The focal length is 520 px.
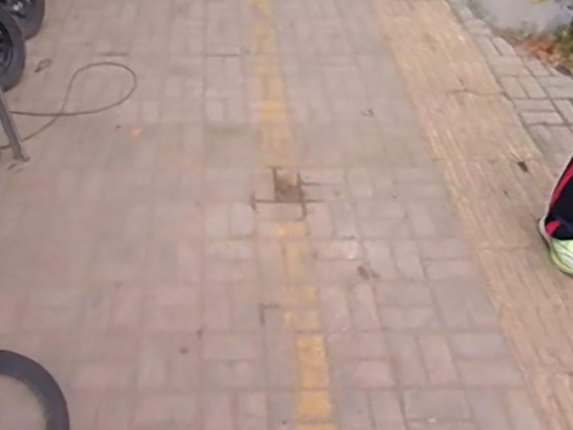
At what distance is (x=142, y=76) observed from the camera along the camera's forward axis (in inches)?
97.43

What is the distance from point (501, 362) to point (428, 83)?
1.420 metres

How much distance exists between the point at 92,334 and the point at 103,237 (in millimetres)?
364

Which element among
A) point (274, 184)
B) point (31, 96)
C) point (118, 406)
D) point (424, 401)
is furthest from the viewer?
point (31, 96)

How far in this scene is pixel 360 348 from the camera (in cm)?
161.6

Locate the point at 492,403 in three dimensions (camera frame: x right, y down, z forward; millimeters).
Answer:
(586, 544, 1543)

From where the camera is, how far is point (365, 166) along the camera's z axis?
2.167 metres

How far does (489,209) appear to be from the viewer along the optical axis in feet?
6.863

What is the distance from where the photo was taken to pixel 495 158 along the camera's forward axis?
2.259 meters

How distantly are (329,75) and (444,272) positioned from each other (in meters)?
1.159

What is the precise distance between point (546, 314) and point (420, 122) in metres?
0.987

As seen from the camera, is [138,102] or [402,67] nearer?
[138,102]

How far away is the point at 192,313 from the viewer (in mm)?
1621

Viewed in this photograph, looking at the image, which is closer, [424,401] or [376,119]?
[424,401]

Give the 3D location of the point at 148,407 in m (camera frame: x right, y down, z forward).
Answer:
(-0.393, 0.549, 1.410)

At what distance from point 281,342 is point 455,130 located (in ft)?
4.302

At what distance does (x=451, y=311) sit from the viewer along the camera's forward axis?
69.29 inches

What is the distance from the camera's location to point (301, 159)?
2.179 metres

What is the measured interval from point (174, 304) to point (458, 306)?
93.5 cm

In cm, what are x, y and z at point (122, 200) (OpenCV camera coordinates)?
(-61.3, -5.4, 187.3)

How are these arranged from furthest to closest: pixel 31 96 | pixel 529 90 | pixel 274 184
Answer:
pixel 529 90 → pixel 31 96 → pixel 274 184

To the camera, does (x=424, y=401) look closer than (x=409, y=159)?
Yes

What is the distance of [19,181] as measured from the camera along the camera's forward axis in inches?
74.96
